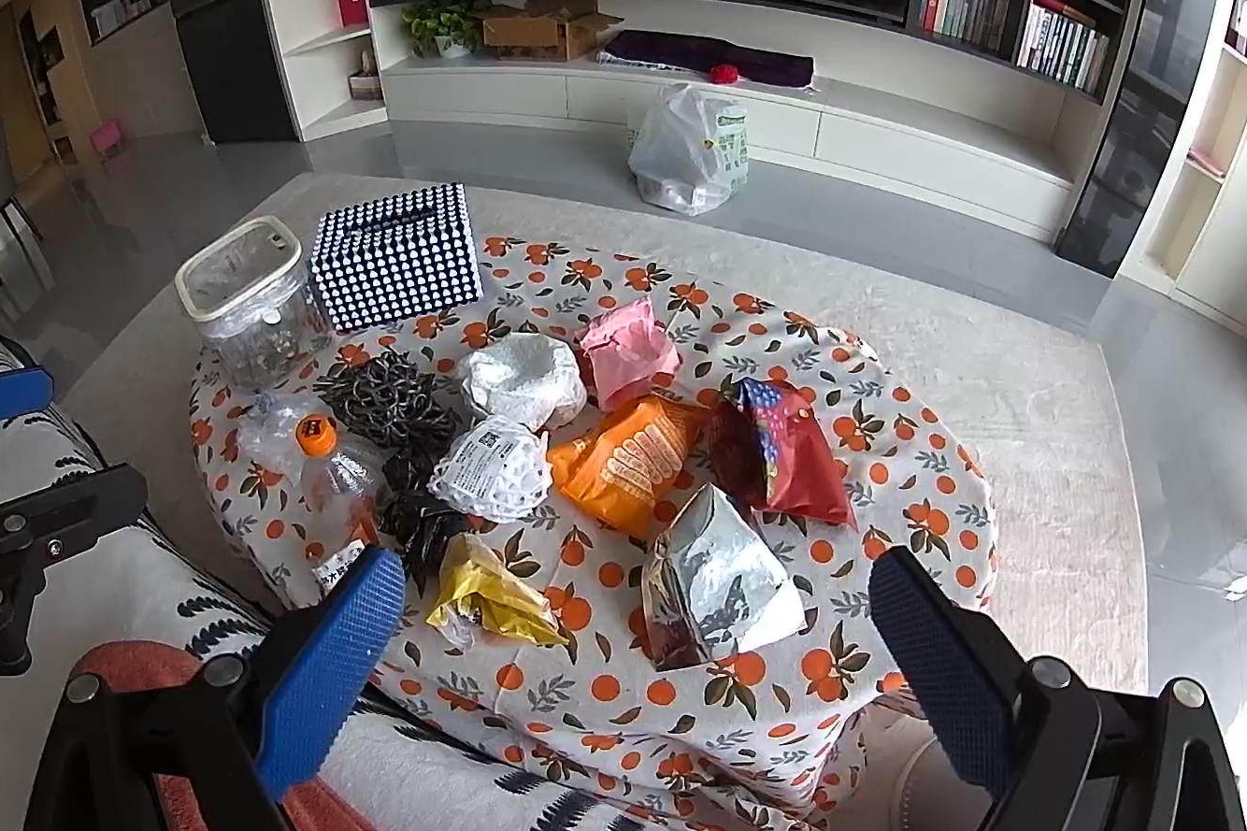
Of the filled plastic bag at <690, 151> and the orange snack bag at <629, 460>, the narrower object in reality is the orange snack bag.
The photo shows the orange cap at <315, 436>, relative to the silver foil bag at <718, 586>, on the left.
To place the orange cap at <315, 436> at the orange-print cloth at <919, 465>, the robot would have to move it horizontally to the right in the image.
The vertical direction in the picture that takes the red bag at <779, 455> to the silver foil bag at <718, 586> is down.
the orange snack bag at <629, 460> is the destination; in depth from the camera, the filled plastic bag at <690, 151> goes closer
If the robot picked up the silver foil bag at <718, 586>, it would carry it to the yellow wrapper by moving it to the left in the frame.
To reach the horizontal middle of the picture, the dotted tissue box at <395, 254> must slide right.
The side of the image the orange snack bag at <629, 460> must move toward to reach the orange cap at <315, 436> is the left.
